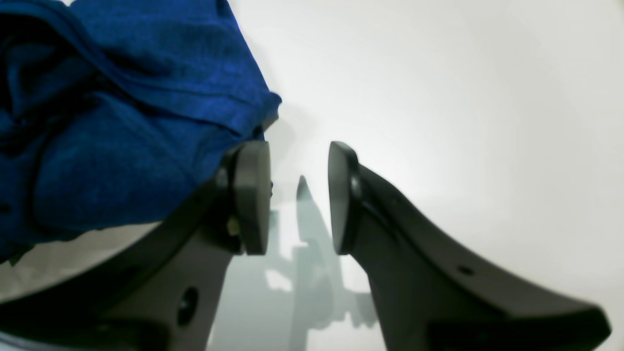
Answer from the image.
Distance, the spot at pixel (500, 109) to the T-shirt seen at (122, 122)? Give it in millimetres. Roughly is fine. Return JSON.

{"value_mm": 233}

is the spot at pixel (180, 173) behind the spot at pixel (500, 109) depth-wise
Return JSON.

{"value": false}

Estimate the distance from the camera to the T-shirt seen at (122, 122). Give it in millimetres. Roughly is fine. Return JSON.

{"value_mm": 140}

